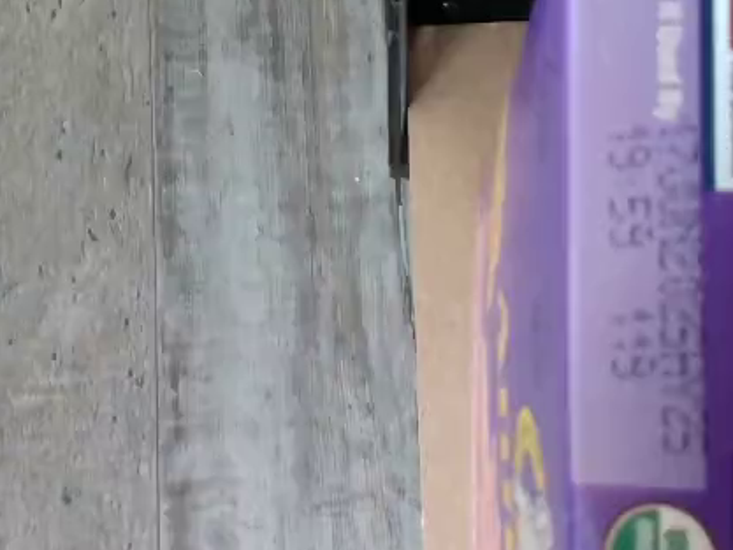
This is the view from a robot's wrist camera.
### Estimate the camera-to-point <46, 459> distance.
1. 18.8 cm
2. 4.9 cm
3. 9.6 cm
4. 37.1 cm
4

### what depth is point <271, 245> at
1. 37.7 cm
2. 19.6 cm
1

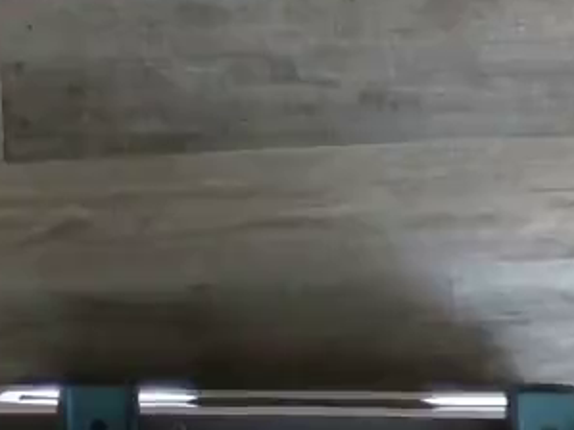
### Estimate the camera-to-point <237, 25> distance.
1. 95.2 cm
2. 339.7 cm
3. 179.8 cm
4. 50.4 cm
1

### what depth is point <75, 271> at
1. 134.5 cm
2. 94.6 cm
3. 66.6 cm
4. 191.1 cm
2

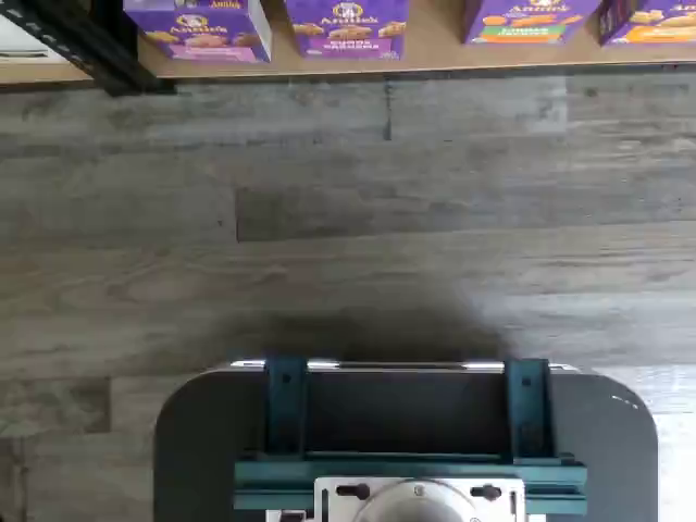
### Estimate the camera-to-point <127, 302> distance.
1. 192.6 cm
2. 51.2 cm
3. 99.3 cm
3

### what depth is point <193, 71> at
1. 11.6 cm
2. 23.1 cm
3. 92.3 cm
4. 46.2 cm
3

